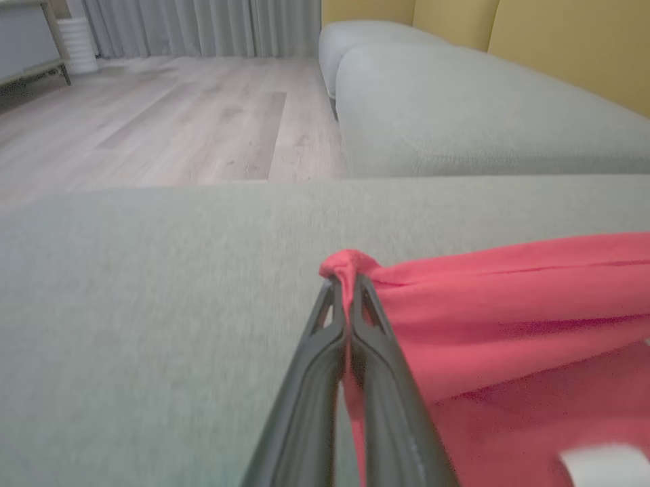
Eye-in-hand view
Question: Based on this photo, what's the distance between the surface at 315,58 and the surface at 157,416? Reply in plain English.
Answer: Measured in 3D, the distance from the surface at 315,58 to the surface at 157,416 is 129.3 in.

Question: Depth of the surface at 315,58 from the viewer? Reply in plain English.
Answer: The surface at 315,58 is at a depth of 116.3 in.

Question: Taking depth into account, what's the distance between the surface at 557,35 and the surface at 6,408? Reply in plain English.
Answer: The surface at 557,35 and the surface at 6,408 are 51.8 in apart.

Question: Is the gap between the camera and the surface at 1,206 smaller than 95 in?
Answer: yes

